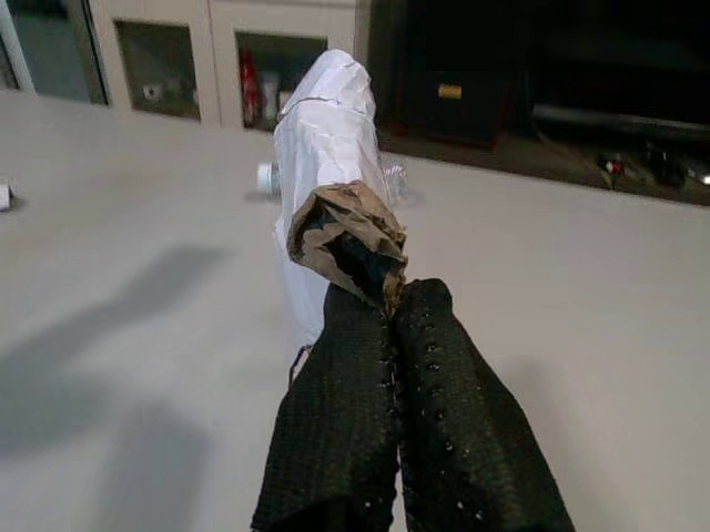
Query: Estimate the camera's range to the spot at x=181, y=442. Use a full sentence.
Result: The range from the camera to the spot at x=181, y=442 is 225 millimeters.
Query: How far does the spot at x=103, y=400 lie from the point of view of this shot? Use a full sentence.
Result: From the viewpoint of this photo, the spot at x=103, y=400 is 243 millimeters away.
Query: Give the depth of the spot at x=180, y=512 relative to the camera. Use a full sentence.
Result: From the viewpoint of this photo, the spot at x=180, y=512 is 196 millimeters away.
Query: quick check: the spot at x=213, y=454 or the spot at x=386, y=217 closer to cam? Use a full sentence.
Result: Between the spot at x=213, y=454 and the spot at x=386, y=217, the one that comes first in depth is the spot at x=386, y=217.
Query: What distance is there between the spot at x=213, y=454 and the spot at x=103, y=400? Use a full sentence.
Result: A string stretched from the spot at x=213, y=454 to the spot at x=103, y=400 would measure 74 millimeters.
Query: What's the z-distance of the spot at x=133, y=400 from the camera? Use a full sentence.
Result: The spot at x=133, y=400 appears at a camera distance of 244 millimeters.
